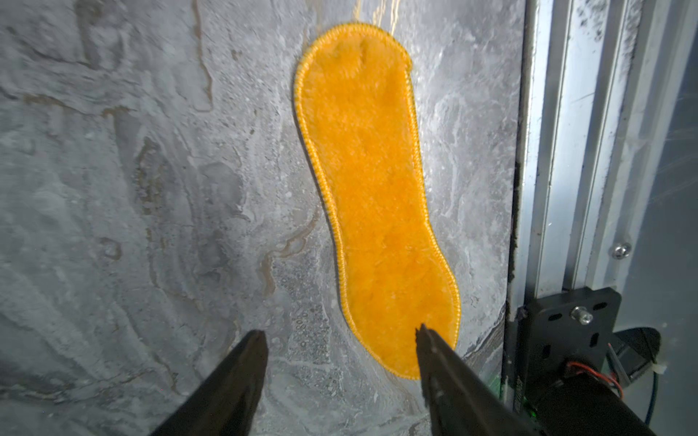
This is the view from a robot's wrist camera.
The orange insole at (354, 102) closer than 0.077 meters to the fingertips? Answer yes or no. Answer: No
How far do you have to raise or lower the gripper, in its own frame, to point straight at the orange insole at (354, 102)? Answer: 0.076 meters up
